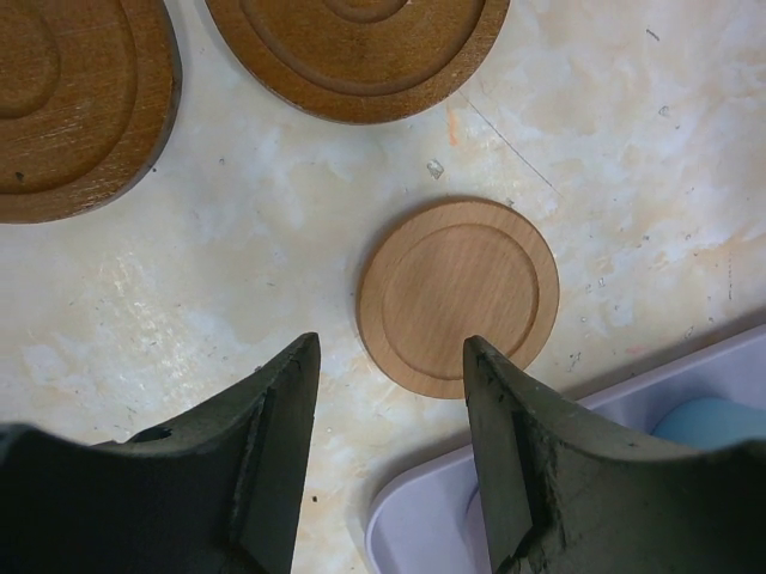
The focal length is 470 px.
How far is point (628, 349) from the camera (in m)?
0.23
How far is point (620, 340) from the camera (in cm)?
22.5
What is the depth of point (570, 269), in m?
0.21
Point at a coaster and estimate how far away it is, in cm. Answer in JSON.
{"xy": [467, 269], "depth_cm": 19.7}
